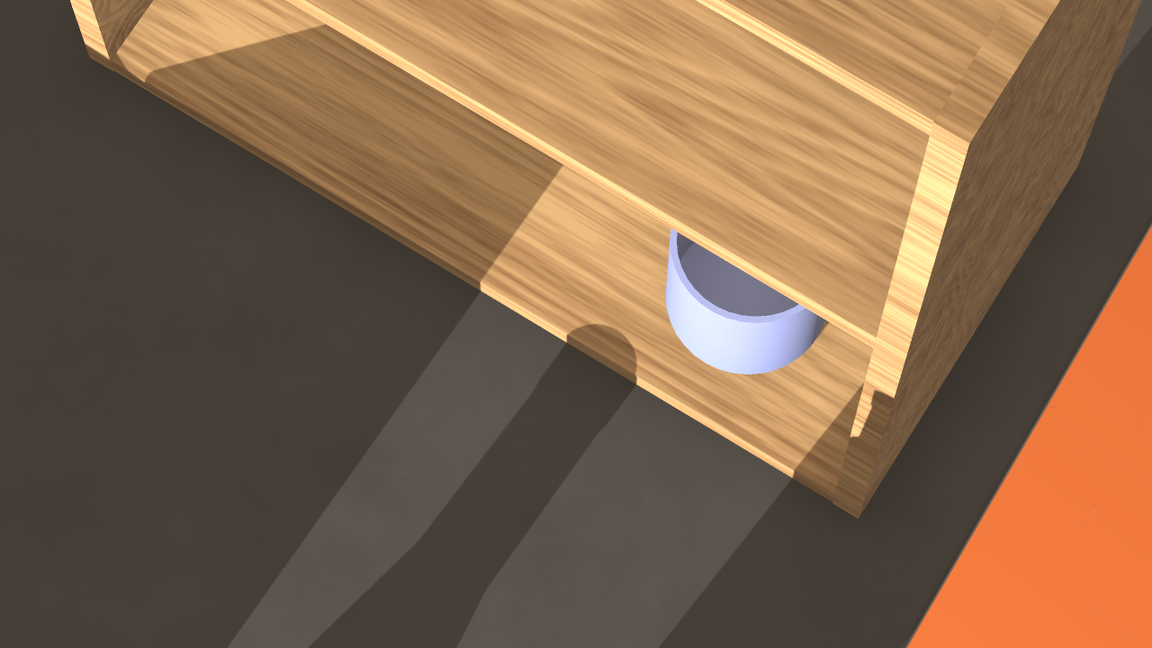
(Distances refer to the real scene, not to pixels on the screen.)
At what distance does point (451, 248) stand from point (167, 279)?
13.3cm

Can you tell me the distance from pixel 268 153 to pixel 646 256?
0.183 m

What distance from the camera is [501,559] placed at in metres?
1.697

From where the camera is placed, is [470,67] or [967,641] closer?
[470,67]

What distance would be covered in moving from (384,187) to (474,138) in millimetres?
48

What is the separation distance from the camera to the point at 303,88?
1.749 metres

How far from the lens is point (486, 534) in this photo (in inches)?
66.95

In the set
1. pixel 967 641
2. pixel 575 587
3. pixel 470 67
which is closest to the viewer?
pixel 470 67

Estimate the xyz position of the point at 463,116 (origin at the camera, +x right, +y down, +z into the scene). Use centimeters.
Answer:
(-5.2, -9.7, 174.5)

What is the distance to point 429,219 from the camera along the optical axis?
68.12 inches

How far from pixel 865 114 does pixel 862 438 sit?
6.56 inches

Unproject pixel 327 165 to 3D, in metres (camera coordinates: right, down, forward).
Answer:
(-0.116, -0.074, 1.738)

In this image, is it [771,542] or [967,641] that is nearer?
[771,542]

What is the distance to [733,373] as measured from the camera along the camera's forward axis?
67.26 inches

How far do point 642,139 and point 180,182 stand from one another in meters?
0.342

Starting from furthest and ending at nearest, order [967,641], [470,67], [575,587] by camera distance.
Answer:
[967,641]
[575,587]
[470,67]

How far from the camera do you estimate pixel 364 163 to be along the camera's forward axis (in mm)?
1738

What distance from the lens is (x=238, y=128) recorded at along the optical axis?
1.743m

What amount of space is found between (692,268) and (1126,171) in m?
0.212

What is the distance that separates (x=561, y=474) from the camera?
1709 millimetres

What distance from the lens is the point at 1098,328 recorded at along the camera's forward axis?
2.681 meters

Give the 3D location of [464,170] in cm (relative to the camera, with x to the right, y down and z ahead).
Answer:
(-5.2, -7.1, 173.7)

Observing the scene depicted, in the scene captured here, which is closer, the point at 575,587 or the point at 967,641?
the point at 575,587
